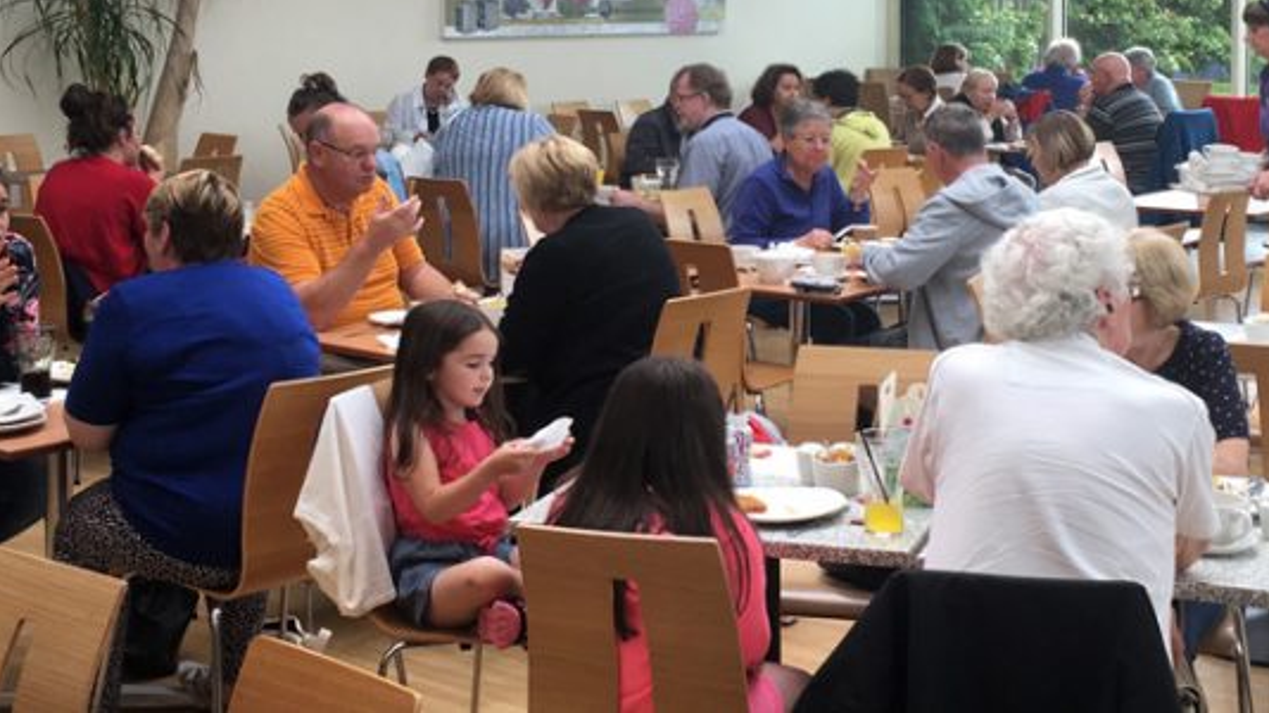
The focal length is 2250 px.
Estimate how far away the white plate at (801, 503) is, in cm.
396.4
